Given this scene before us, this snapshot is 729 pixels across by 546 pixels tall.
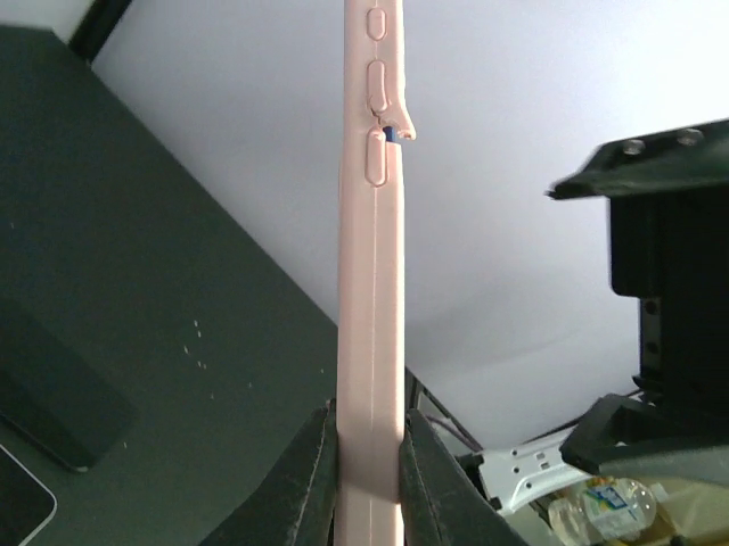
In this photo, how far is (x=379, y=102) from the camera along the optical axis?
8.4 cm

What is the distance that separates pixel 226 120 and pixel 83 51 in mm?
229

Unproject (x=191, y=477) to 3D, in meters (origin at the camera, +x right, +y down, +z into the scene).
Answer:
(-0.158, 0.183, 0.404)

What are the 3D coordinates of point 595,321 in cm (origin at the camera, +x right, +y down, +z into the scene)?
(37.2, 7.4, 72.3)

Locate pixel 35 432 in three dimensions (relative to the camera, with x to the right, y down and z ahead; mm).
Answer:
(-247, 117, 331)

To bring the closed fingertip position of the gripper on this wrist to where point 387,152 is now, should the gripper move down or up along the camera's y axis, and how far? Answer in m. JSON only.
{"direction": "up", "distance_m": 0.056}

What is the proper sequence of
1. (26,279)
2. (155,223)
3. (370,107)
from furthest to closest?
(155,223) → (26,279) → (370,107)

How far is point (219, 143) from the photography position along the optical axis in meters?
0.713

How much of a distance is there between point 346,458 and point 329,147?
2.139ft

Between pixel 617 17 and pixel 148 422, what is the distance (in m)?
0.699

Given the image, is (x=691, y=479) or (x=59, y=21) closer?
(x=691, y=479)

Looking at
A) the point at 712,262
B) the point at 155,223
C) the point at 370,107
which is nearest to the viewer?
the point at 370,107

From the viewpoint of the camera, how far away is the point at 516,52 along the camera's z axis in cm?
58.7

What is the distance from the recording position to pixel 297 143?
2.268ft

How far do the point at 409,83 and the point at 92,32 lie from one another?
0.471m

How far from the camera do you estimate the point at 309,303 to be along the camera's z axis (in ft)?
2.350

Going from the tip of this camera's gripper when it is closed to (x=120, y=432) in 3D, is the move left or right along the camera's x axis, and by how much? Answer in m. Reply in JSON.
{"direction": "left", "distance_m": 0.210}

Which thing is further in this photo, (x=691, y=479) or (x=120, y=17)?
(x=120, y=17)

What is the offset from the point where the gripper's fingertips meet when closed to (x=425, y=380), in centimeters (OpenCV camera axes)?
(11.0, 16.2, 74.0)

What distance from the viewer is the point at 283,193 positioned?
0.730m

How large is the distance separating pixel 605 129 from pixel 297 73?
437 mm

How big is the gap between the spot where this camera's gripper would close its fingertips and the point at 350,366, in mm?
25

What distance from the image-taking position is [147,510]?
14.18 inches

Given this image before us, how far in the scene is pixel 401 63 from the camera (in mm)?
89

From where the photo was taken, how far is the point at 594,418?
0.601 ft

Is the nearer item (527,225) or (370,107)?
(370,107)

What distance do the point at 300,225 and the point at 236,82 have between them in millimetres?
237
